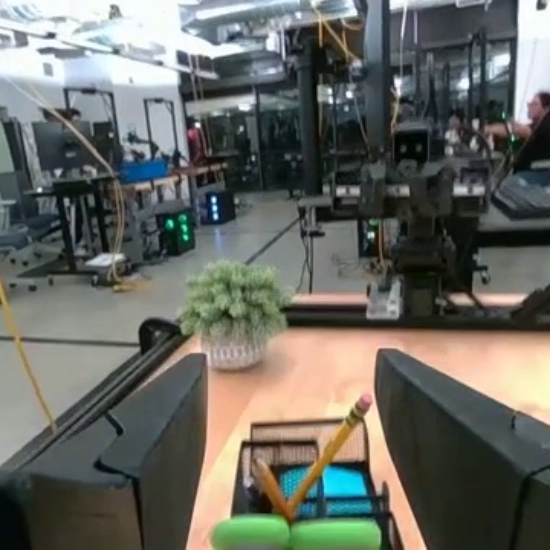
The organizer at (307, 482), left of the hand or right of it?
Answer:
Right
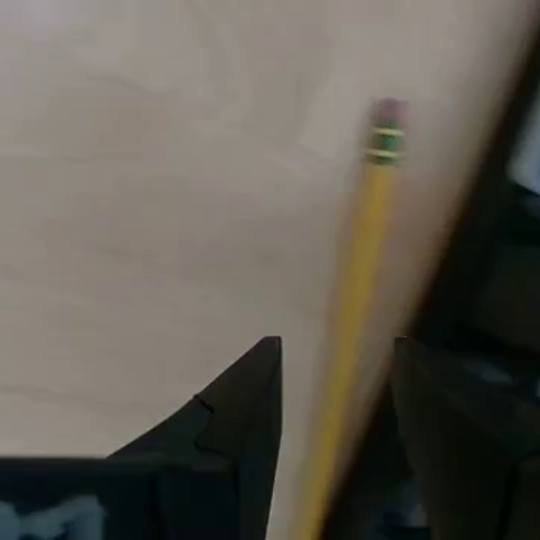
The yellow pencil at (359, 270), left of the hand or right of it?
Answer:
Right
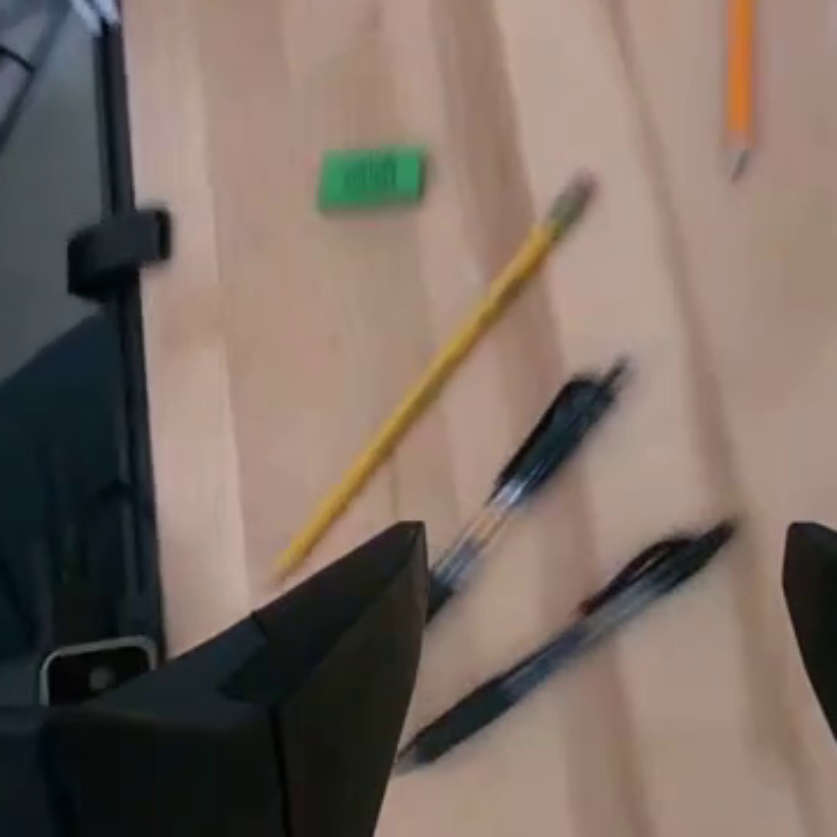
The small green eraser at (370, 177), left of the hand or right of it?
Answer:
Left
